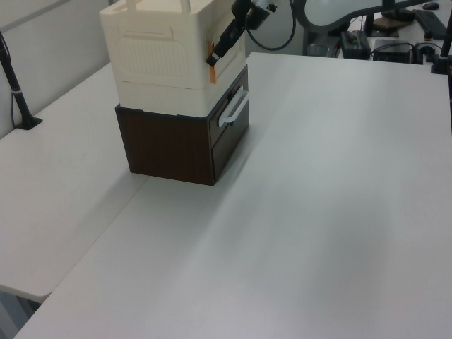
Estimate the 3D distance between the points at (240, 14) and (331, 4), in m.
0.213
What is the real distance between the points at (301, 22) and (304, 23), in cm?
0.5
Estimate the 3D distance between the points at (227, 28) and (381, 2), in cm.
32.5
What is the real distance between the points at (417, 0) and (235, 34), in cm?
35.7
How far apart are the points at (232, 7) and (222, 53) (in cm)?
9.7
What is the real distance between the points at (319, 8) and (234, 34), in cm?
20.9
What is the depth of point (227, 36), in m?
0.905
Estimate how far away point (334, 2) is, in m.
0.759
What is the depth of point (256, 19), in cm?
90.3
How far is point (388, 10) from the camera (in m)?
0.770
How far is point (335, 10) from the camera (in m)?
0.767
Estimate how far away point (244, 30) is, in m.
0.966
